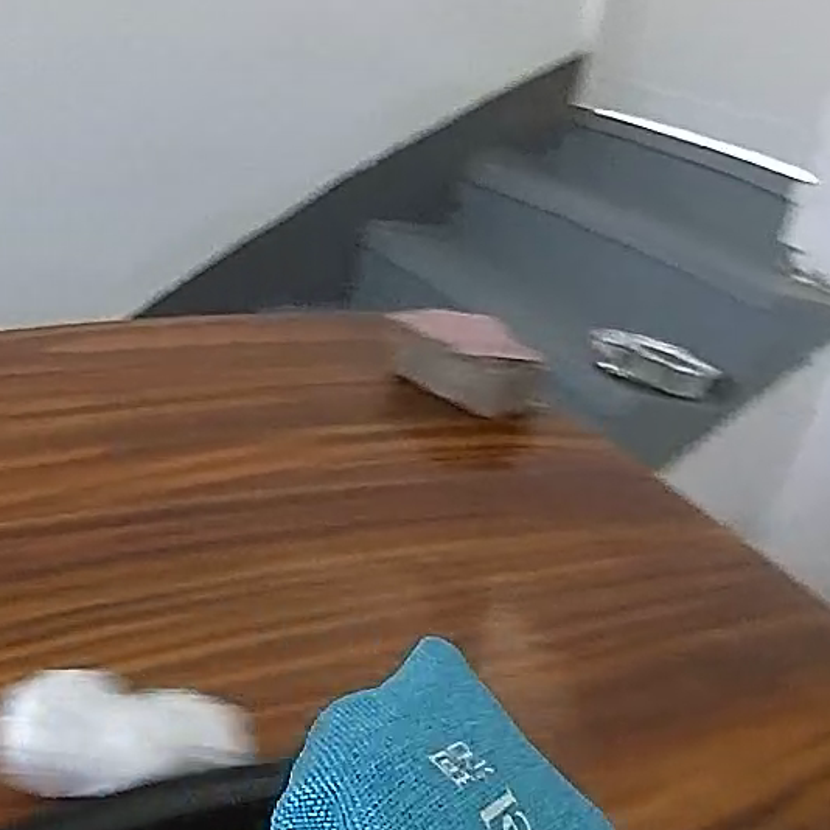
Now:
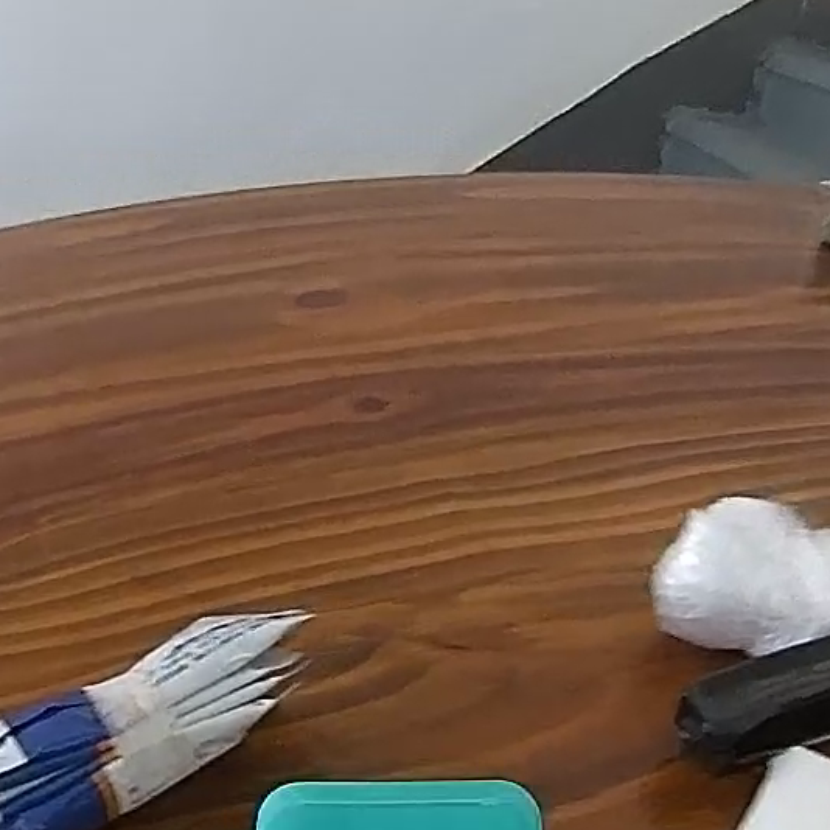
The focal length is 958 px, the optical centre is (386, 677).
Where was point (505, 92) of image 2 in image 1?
[207, 211]
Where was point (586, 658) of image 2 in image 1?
out of view
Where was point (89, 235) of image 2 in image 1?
out of view
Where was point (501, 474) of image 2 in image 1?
out of view
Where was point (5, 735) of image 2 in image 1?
out of view
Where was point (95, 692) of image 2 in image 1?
out of view
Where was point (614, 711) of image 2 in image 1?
out of view
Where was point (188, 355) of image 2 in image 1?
out of view
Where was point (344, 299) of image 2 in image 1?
out of view
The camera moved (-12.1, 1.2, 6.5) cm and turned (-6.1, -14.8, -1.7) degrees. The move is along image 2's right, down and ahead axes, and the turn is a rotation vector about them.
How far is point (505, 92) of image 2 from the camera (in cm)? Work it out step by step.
Same point in image 1: (207, 211)
Lens distortion: too large to triangulate
Depth ~ 159.4 cm
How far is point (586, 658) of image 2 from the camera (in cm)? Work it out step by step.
Same point in image 1: out of view, so can't triangulate
Depth ~ 26.4 cm
